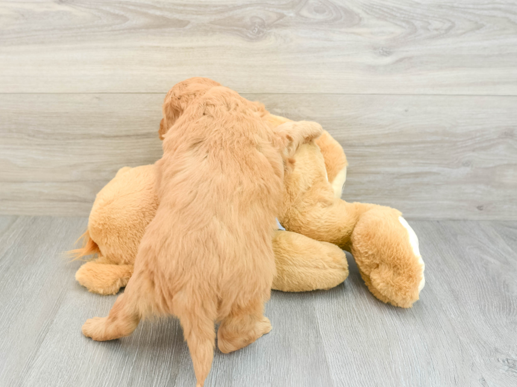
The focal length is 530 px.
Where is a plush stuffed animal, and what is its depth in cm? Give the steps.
Pixel: (298, 215)
Edge pixels: (93, 205), (416, 239)
Size in the image = √((416 − 93)² + (239 − 205)²) = 325 px
Real size ≈ 45.4 cm
Distance = focal length × real size ÷ size in the image = 530 × 45.4 ÷ 325 = 74.0 cm
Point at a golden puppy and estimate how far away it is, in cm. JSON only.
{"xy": [210, 228], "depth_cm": 58.1}
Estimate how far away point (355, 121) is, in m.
0.853
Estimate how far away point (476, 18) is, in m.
0.794
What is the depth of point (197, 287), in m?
0.582
